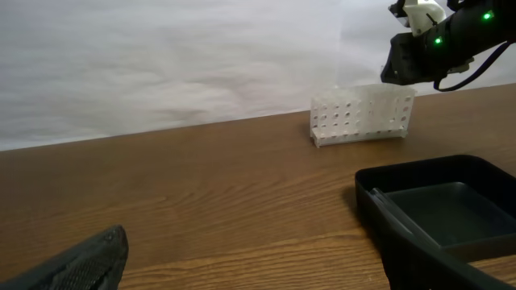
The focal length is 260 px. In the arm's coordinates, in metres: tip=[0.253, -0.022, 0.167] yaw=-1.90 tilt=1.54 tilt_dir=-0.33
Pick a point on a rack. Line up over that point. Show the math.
Rack: pixel (364, 117)
Going straight down, the gripper lands: below the picture
Error right in the picture ≈ 0.170 m
Error up in the picture ≈ 0.387 m
Picture right, in the arm's axes = (cos(yaw), sin(yaw)) = (cos(-1.90), sin(-1.90)) = (-0.323, -0.946)
Picture up, in the arm's axes = (-sin(yaw), cos(yaw)) = (0.946, -0.323)
Move = error right × picture right + error up × picture up = 0.170 × (-0.323, -0.946) + 0.387 × (0.946, -0.323) = (0.311, -0.286) m
Goal = tip + move = (0.253, -0.022) + (0.311, -0.286) = (0.564, -0.308) m
Distance to move = √(0.311² + (-0.286)²) = 0.423 m
Lined up already (within 0.02 m)? 0.423 ≥ 0.02, so no
